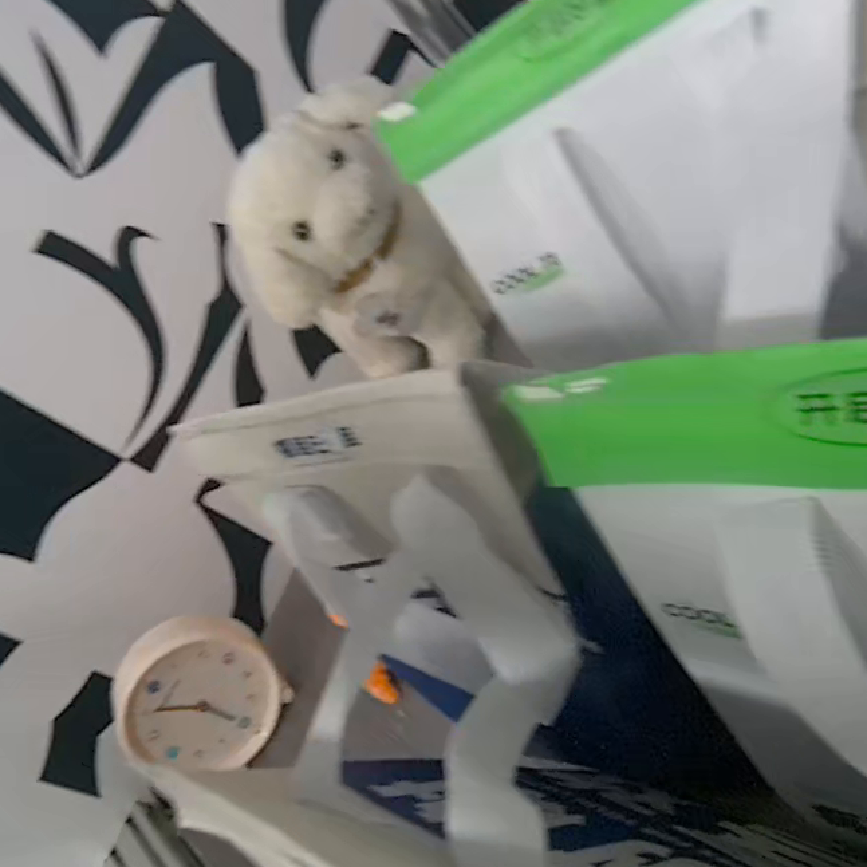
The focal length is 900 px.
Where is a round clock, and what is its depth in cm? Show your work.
Location: (198, 682)
Opposite edges: (113, 692), (291, 692)
Size in pixels = 291 - 113 = 178 px
Real size ≈ 13.4 cm
Depth = focal length · real size / size in pixels = 900 · 13.4 / 178 = 67.8 cm
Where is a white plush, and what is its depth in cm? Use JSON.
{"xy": [351, 259], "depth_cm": 64.3}
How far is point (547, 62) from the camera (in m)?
0.353
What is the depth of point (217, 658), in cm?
68.6
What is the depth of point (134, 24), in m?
0.709
